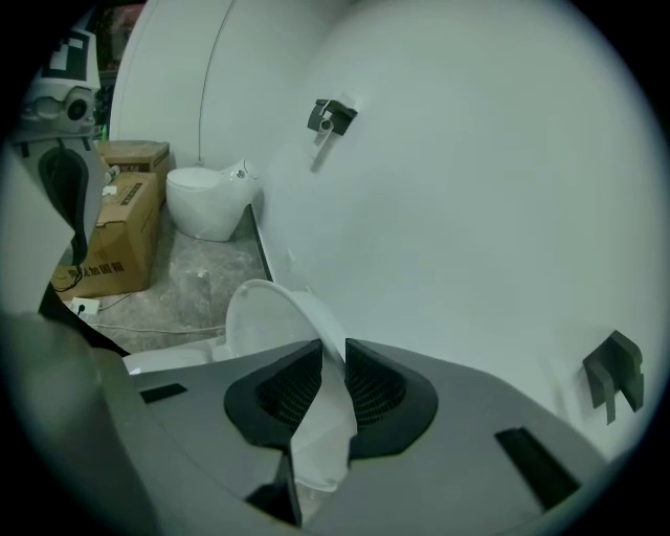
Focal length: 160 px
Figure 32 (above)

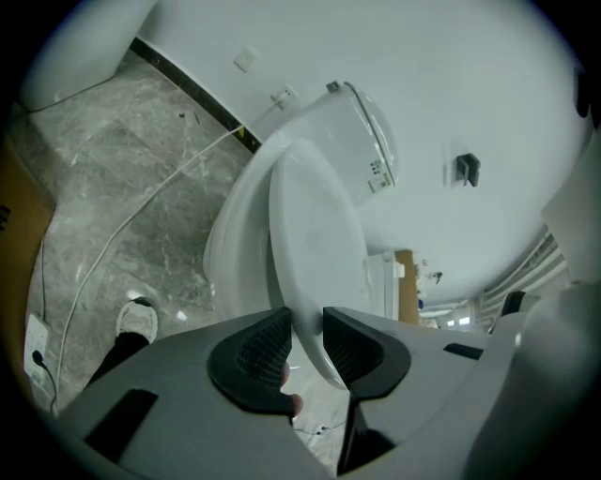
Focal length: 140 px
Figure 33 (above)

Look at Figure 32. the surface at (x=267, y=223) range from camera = 1124 mm
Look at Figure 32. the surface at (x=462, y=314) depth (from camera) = 276 mm
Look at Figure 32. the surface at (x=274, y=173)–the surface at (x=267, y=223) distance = 379 mm
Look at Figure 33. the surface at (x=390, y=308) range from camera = 735 mm
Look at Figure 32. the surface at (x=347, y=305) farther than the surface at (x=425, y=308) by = 192 mm
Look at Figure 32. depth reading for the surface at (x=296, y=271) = 791 mm
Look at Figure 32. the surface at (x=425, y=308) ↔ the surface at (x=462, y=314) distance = 85 mm
